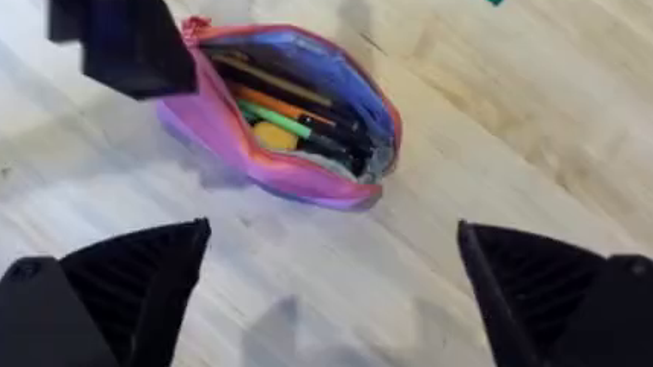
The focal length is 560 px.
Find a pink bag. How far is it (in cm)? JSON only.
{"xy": [299, 174], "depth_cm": 43.0}
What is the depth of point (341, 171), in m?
0.428
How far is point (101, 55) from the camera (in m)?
0.269
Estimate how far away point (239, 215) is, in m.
0.498
